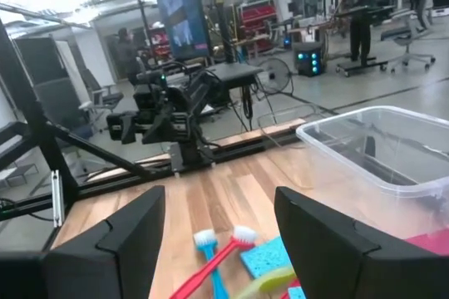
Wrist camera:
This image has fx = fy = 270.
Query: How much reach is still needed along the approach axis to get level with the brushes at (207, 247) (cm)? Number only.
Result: 28.1
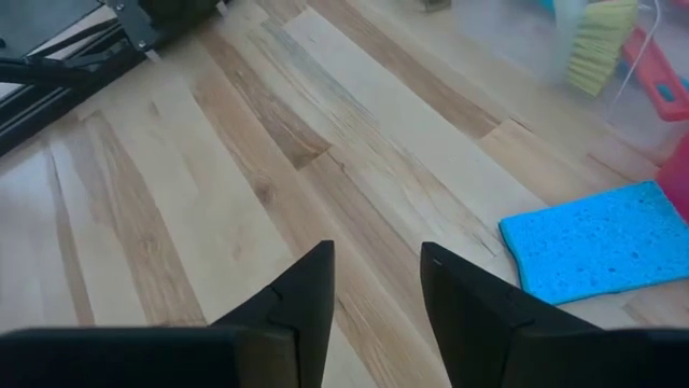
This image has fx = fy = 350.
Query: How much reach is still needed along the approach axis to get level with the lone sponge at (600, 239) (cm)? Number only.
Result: 10.5
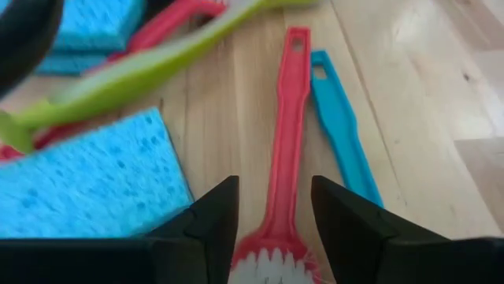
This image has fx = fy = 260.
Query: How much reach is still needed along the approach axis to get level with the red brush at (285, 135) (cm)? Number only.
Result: 4.2
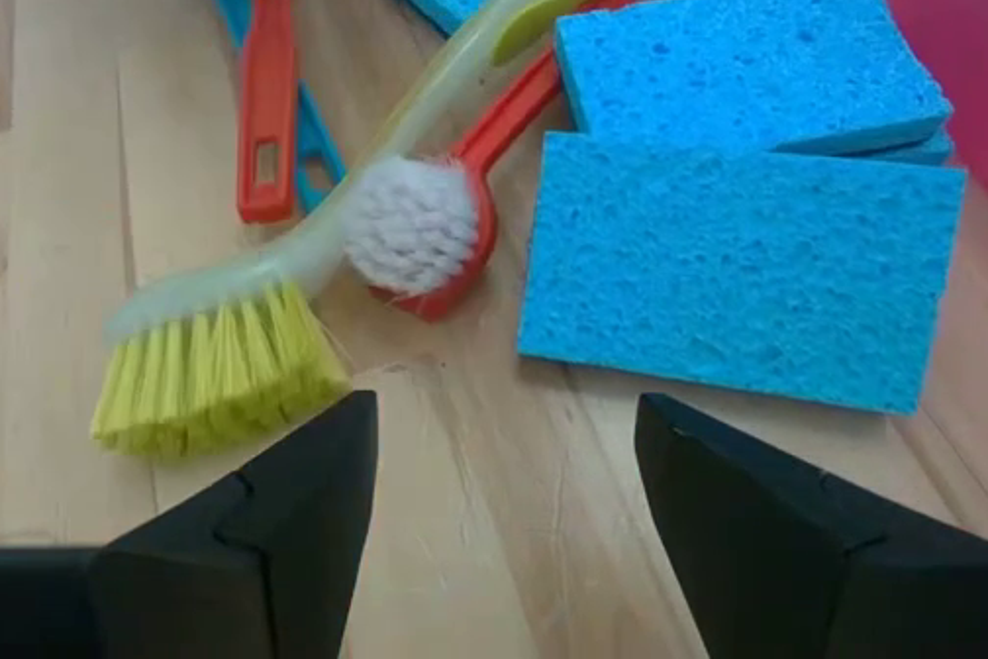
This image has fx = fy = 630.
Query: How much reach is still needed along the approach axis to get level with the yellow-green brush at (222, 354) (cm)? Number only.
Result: 6.6
